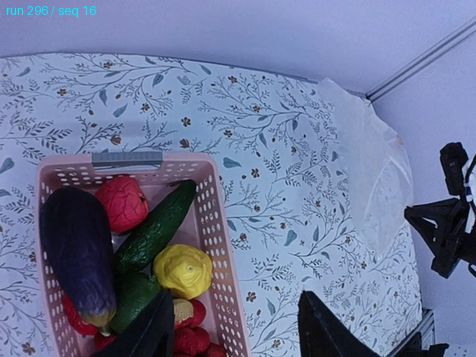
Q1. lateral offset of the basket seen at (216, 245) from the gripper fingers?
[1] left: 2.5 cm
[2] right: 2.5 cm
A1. 1

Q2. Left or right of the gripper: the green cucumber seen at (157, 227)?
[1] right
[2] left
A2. 2

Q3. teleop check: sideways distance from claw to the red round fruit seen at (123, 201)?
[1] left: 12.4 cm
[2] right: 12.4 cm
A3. 1

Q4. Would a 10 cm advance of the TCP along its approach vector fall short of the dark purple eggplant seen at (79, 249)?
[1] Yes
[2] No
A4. 2

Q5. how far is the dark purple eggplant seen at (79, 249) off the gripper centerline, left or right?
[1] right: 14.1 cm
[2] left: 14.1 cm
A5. 2

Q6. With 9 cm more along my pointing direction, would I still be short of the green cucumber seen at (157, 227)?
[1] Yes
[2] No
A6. 1

